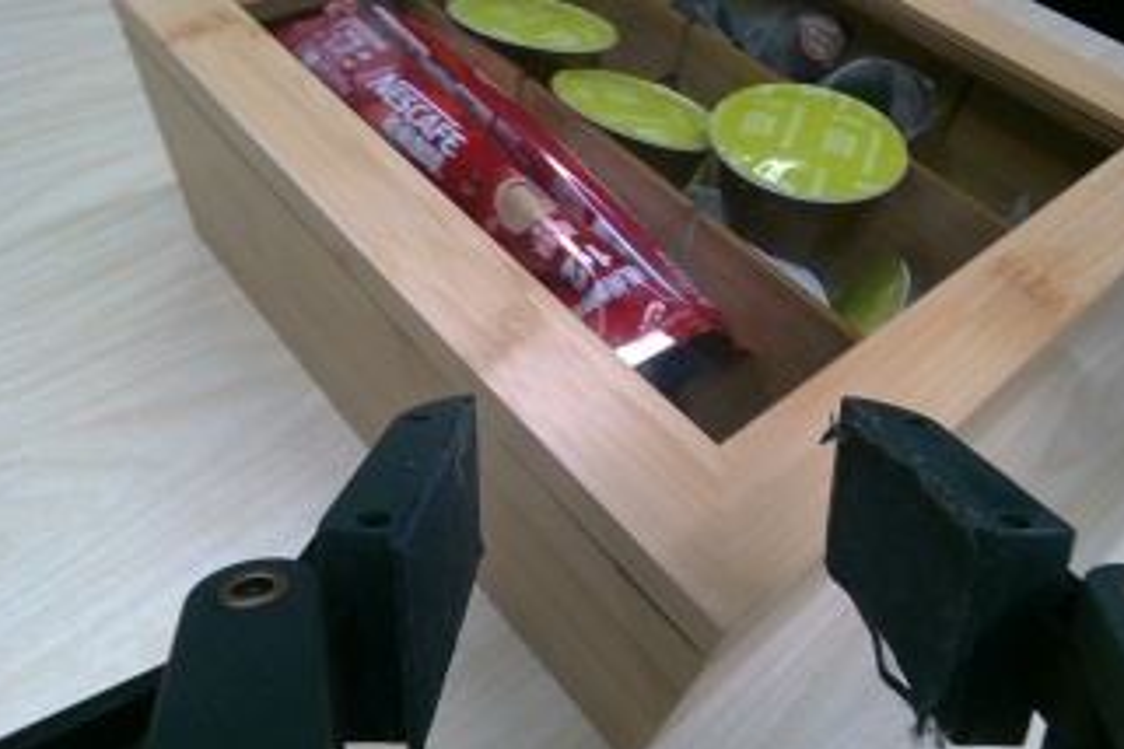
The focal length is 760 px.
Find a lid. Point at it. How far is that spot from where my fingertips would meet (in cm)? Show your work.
Where the fingertips would meet: pixel (664, 463), depth ~ 11.2 cm
Lid: pixel (810, 145), depth ~ 19.9 cm
Ahead = object depth - fingertip depth = 19.9 - 11.2 = 8.7 cm
Right of the fingertips ~ 4.7 cm
Down from the fingertips ~ -7.9 cm
Distance = sqrt(ahead**2 + right**2 + down**2) = sqrt(8.7**2 + 4.7**2 + (-7.9)**2) = 12.7 cm
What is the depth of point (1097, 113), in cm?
22.1
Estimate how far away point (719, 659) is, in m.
0.130
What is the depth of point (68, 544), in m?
0.195
